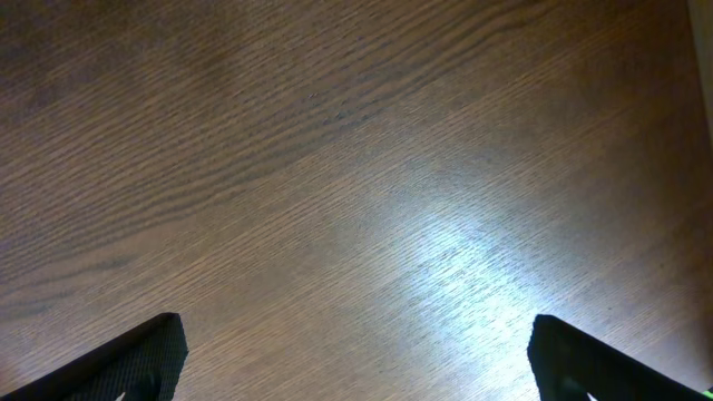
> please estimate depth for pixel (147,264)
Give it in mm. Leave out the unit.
207
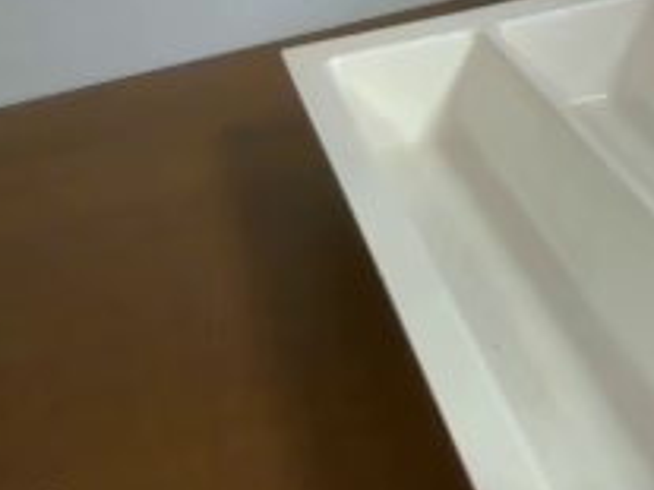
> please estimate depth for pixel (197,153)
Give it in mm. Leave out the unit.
515
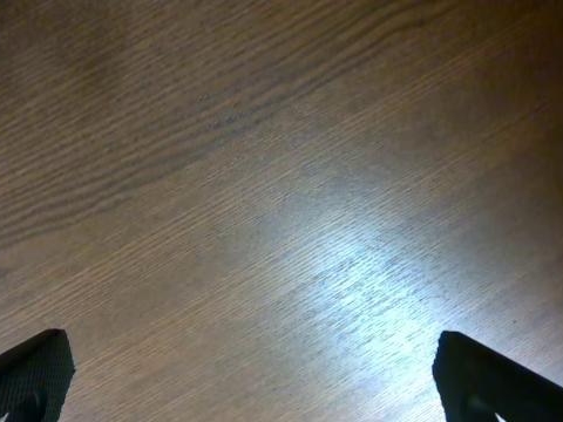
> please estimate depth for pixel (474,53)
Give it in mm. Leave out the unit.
233
